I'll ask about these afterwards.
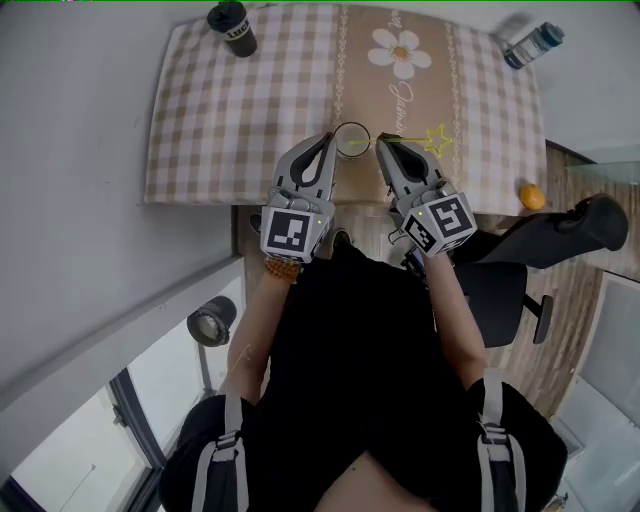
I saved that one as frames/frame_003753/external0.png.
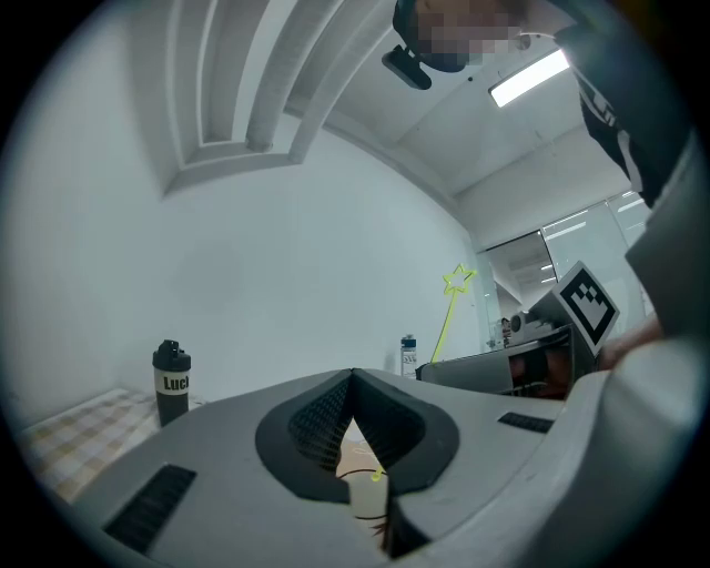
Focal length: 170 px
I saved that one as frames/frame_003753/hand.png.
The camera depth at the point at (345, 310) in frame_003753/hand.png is 71.7 cm.
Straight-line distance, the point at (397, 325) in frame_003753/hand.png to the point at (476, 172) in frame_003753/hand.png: 301.9 cm.
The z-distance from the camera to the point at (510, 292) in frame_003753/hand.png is 273.9 cm.
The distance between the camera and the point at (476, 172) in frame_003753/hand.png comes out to 212.4 cm.
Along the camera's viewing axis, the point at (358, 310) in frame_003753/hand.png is 75.6 cm out.
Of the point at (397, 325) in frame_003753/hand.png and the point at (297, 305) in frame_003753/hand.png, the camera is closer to the point at (297, 305) in frame_003753/hand.png.
